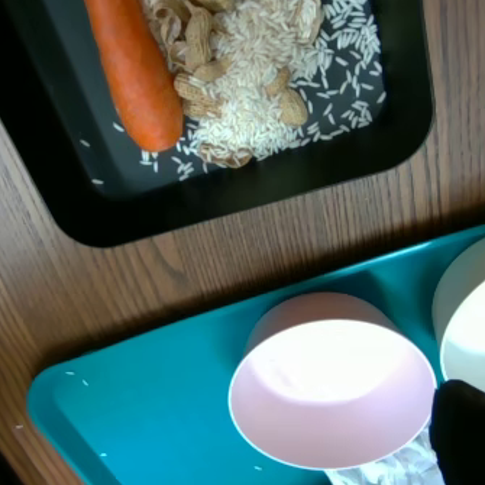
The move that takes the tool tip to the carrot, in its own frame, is 32mm to the left, 41mm up and 154mm forward.
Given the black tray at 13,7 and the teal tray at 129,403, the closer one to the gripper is the black tray.
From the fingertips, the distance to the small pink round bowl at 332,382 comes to 253mm.
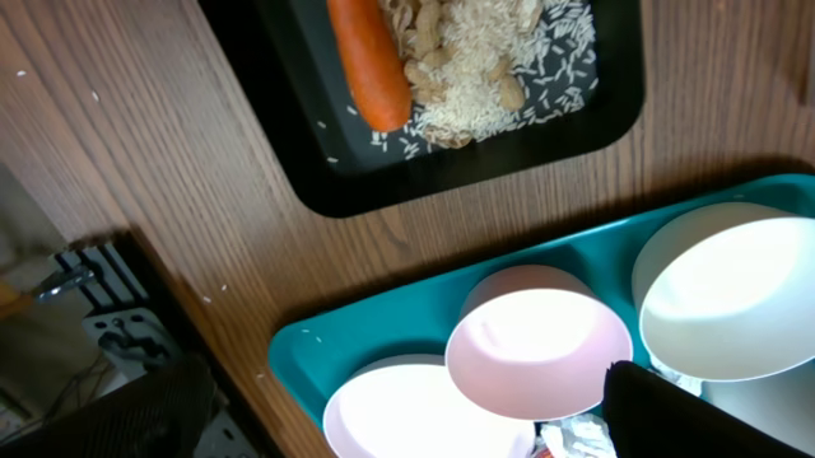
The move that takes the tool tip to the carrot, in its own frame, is 19mm to the left, 60mm up and 154mm forward.
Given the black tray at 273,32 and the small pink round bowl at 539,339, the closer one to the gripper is the black tray.
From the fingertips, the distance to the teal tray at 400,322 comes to 235mm.
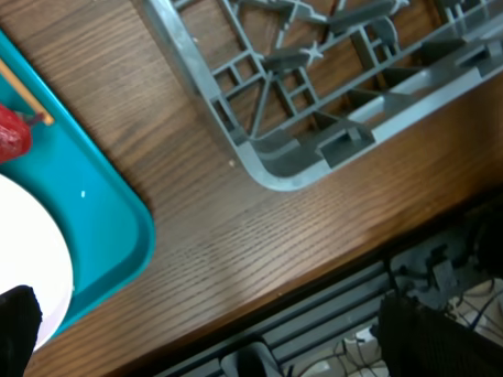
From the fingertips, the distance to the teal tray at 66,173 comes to 224mm.
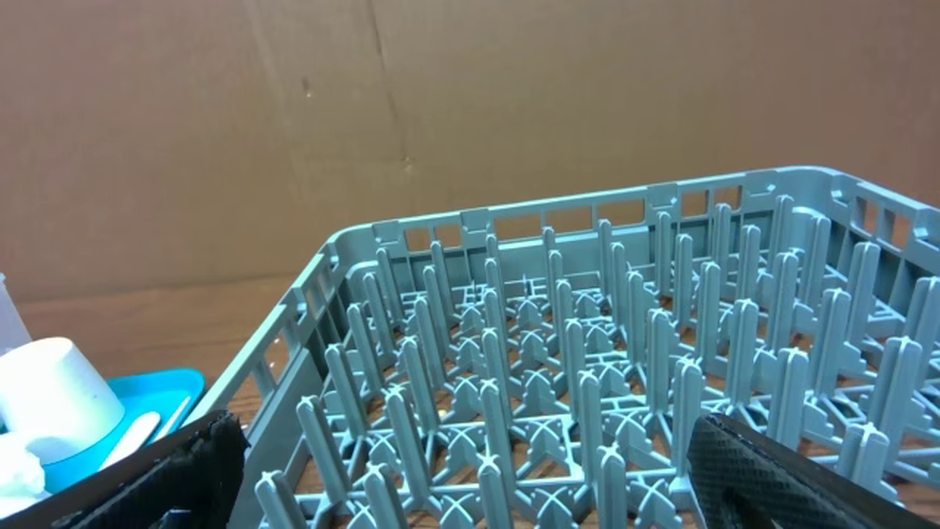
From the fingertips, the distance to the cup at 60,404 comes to 446mm.
